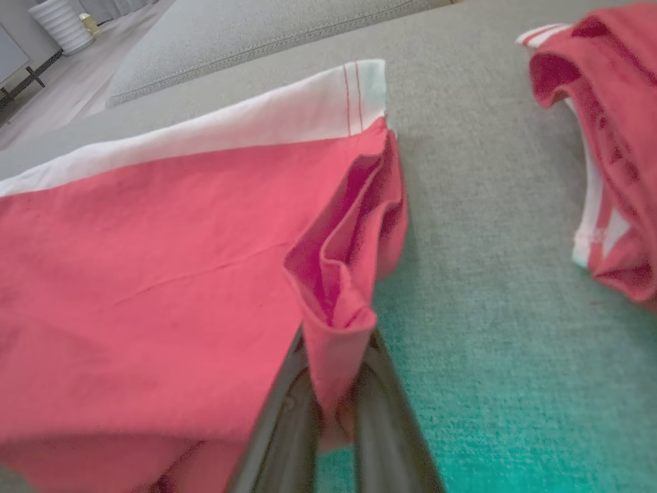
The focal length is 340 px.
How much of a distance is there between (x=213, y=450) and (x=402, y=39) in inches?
10.57

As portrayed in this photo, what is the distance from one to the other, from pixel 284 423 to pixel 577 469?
0.245 feet

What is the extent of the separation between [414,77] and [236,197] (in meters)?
0.127

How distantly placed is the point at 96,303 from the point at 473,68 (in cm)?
21.6

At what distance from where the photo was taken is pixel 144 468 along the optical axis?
0.093 meters

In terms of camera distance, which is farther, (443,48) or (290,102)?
(443,48)

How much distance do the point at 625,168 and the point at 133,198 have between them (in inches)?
7.33

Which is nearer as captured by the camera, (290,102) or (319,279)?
(319,279)

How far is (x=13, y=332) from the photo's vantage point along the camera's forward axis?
0.399ft

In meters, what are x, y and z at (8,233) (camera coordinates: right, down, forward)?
(-0.166, -0.007, 0.173)

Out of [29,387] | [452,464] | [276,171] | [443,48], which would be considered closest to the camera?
[452,464]

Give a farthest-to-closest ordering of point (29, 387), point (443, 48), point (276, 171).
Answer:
1. point (443, 48)
2. point (276, 171)
3. point (29, 387)

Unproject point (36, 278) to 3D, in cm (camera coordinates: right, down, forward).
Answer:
(-13.3, 1.4, 15.1)

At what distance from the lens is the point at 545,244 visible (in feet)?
0.364

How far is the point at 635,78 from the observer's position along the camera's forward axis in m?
0.094

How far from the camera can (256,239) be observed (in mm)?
134

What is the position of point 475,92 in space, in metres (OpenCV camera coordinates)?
(0.073, -0.076, 0.172)

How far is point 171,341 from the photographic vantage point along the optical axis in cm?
11.4

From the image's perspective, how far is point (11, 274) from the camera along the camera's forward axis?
0.155m

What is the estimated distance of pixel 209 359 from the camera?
0.104m

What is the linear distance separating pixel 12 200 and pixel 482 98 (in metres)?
0.253

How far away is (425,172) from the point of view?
145 millimetres

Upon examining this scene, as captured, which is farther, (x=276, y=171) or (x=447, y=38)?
(x=447, y=38)
